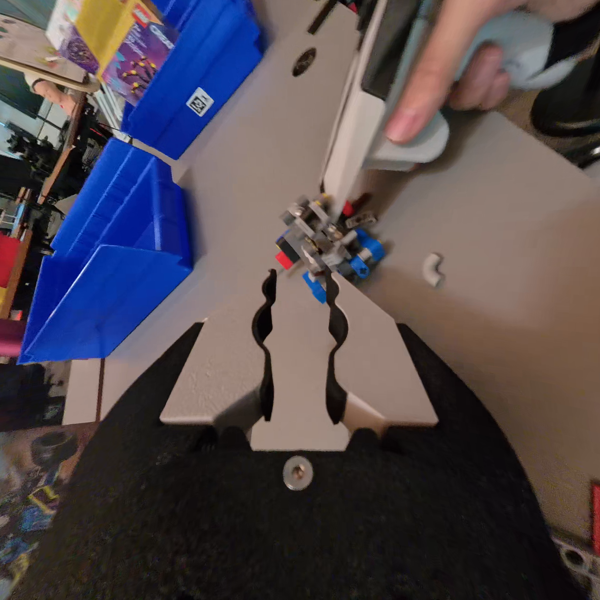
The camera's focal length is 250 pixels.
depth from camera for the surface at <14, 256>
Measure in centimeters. The surface at <14, 256> sits about 153.1 centimeters away.
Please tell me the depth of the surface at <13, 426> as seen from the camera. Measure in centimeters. The depth is 127.2 centimeters.
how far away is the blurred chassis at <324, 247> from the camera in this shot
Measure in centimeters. It's roughly 16.2 centimeters from the lens.
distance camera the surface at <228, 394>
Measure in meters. The surface at <228, 394> sits about 0.069 meters away.
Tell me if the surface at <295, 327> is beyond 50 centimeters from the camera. no
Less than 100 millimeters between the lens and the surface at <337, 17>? no
